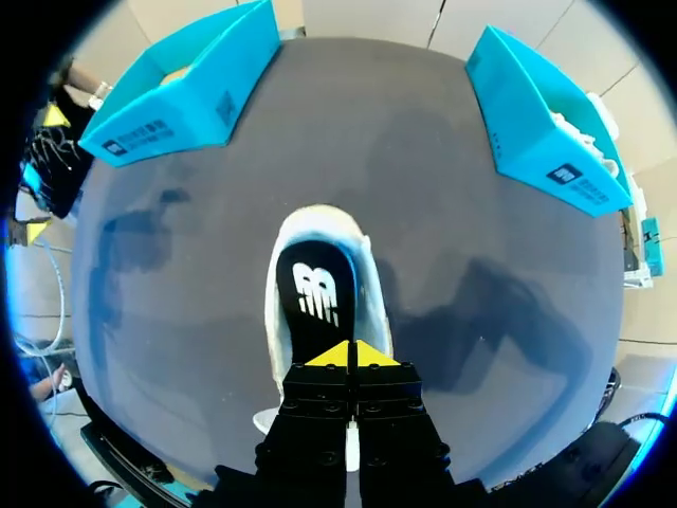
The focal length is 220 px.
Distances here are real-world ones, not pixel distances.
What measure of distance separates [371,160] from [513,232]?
227 millimetres

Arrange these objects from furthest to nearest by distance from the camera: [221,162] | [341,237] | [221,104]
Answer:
[221,162] > [221,104] > [341,237]

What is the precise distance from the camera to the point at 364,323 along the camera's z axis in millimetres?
162

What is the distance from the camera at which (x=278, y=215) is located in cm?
25.0

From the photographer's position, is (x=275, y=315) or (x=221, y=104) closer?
(x=275, y=315)

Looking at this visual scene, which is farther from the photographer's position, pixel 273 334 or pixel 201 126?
pixel 201 126

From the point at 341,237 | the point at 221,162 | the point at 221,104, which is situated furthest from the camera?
the point at 221,162

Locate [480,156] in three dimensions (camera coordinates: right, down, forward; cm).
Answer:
(19.5, -15.9, 27.4)

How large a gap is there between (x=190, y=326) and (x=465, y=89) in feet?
1.979

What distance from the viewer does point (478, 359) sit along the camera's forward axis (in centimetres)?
24.3

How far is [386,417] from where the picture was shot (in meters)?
0.061

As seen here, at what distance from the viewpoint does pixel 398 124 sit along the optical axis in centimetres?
27.2

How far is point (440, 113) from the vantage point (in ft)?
0.917

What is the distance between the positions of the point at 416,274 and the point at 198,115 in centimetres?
34.0

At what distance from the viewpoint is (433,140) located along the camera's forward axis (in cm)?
27.2

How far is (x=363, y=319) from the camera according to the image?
162 millimetres

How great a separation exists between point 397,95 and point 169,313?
0.474 metres

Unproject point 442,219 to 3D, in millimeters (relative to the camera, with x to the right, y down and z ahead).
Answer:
(111, -51, 259)

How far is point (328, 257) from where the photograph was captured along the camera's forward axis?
0.148 meters

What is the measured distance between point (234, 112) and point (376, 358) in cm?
36.0

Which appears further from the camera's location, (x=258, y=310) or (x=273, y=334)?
(x=258, y=310)

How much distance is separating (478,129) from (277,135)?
1.038 ft

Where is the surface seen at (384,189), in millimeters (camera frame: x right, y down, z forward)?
(37, -85, 259)
